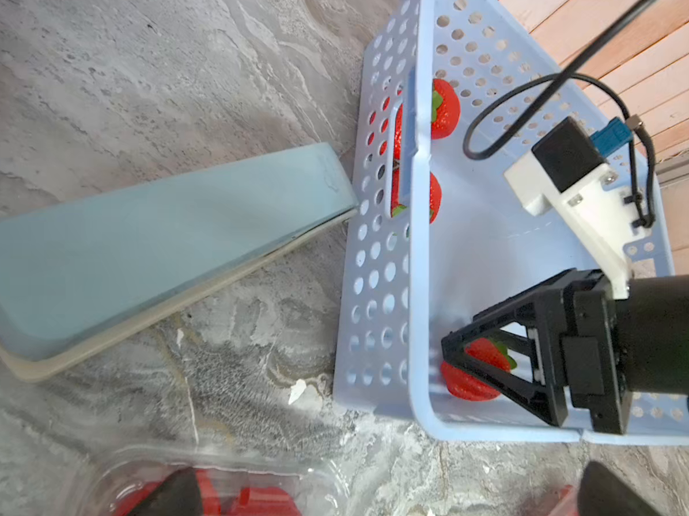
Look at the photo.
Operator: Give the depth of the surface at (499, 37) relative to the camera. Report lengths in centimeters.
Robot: Approx. 27.3 centimeters
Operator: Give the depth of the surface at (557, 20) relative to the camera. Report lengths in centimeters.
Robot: Approx. 43.4 centimeters
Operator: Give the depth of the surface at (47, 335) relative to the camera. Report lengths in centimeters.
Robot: Approx. 10.5 centimeters
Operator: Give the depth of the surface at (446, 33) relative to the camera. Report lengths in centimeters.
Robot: Approx. 27.4 centimeters
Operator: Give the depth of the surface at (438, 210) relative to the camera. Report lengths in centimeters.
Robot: Approx. 27.4 centimeters
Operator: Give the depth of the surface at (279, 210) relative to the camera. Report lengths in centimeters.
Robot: Approx. 16.0 centimeters
